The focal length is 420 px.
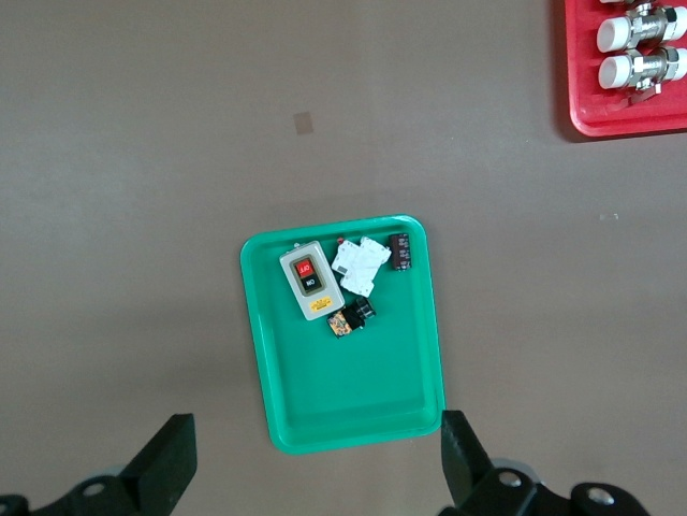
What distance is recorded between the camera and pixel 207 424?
24.95 inches

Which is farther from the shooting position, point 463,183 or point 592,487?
point 463,183

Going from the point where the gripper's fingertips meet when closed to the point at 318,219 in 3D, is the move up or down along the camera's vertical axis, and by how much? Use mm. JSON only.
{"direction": "up", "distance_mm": 124}

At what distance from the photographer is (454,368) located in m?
0.640

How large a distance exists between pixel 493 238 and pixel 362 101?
0.275 meters

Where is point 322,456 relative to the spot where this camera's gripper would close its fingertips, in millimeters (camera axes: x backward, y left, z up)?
(-484, 28, -240)

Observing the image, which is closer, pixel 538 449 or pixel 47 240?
pixel 47 240

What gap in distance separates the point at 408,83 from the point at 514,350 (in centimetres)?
42.9

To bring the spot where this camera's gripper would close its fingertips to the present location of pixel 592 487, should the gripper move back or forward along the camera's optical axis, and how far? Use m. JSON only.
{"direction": "back", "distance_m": 0.065}

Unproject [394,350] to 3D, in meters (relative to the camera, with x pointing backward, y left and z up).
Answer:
(-0.630, -0.072, -0.133)

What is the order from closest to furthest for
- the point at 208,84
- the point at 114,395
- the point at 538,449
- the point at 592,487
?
1. the point at 592,487
2. the point at 208,84
3. the point at 114,395
4. the point at 538,449

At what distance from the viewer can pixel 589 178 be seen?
61.4cm

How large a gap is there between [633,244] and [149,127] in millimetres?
733

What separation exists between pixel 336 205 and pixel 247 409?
336mm

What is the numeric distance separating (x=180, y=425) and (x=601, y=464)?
76.0 centimetres

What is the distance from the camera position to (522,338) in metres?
0.639

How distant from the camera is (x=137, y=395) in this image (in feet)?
2.046

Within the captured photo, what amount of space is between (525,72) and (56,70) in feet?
2.143

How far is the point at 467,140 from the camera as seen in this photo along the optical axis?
59.9 centimetres

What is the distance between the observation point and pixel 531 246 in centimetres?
62.2

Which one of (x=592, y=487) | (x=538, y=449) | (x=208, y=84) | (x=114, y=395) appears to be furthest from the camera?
(x=538, y=449)

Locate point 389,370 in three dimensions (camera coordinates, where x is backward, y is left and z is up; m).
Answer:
(-0.633, -0.064, -0.164)

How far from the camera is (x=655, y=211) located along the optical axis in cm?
62.4

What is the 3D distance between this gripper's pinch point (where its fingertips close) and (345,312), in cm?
43.0

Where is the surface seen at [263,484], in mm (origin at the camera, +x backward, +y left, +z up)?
(-650, 131, -348)

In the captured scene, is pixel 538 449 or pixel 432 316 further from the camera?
pixel 538 449

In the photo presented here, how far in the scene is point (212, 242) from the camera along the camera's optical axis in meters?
0.601
